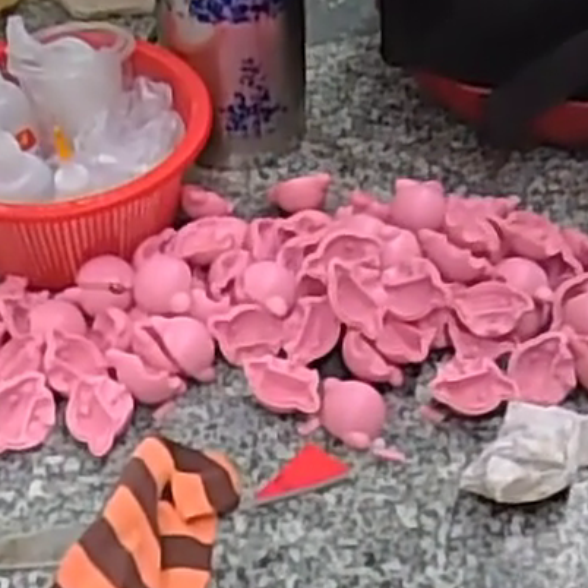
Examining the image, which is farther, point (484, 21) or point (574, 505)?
point (484, 21)

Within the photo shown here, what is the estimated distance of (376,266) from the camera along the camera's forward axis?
0.505m

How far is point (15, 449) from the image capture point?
1.535 ft

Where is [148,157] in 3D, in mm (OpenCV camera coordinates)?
(-72, -68, 539)

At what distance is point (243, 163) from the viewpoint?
2.012 feet

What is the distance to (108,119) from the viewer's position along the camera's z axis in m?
0.552

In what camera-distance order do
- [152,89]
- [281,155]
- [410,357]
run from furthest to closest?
[281,155] → [152,89] → [410,357]

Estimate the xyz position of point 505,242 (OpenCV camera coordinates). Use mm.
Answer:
(101, -25, 520)

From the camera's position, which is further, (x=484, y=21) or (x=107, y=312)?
(x=484, y=21)

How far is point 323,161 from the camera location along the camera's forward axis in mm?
617

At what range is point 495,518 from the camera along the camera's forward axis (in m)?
0.449

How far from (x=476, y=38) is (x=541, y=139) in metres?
0.079

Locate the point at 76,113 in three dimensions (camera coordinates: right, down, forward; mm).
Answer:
(-109, -91, 544)

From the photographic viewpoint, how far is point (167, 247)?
53.4cm

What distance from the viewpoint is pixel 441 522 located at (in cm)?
44.8

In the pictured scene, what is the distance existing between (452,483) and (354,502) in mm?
42

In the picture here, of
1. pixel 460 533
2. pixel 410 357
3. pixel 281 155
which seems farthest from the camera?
pixel 281 155

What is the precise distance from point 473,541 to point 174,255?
19.8 cm

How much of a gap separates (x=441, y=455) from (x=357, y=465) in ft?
0.121

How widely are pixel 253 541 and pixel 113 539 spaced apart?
0.188ft

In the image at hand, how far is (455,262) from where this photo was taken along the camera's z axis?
0.504 metres

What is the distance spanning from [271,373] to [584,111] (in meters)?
0.231

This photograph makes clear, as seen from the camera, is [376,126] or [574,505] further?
[376,126]
